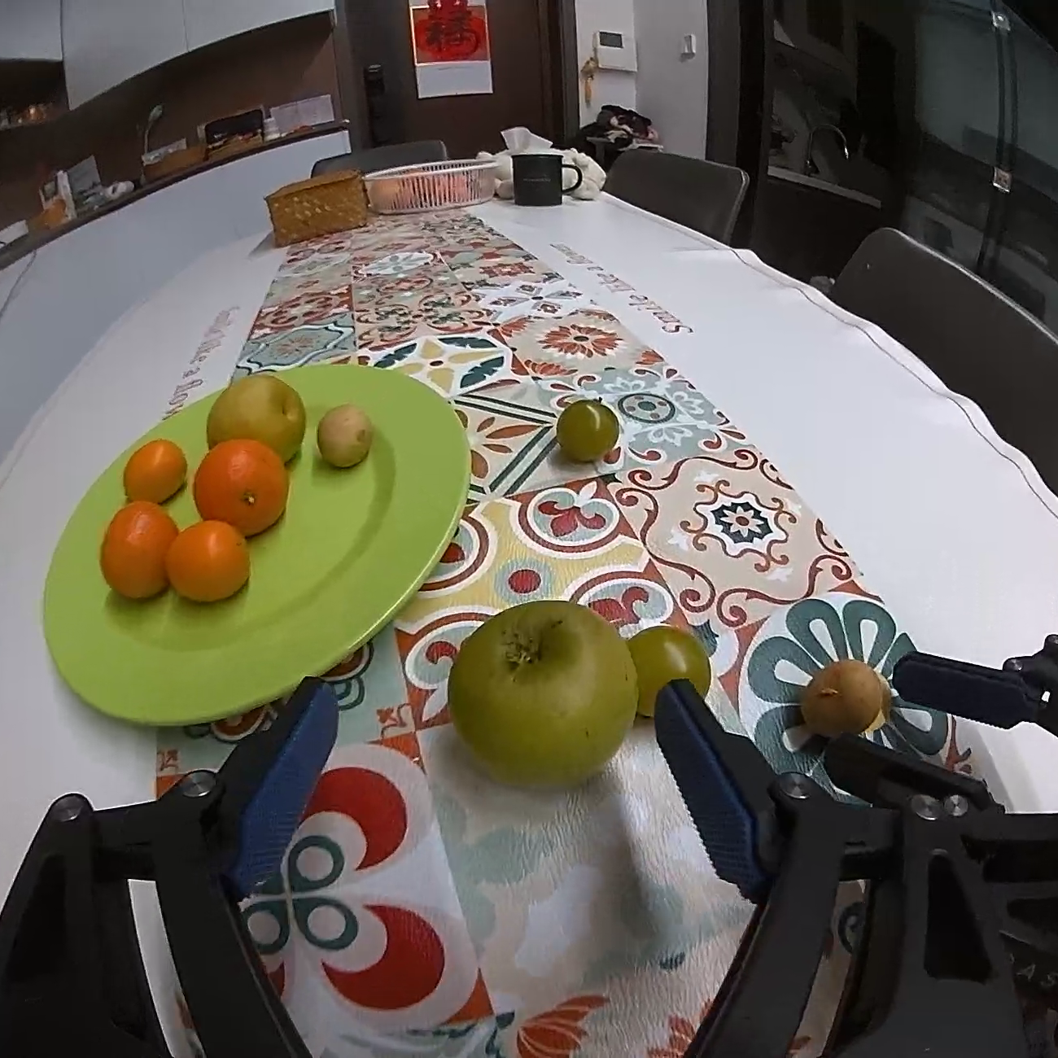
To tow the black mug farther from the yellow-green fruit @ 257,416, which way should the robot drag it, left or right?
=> right
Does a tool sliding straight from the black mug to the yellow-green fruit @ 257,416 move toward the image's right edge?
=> no
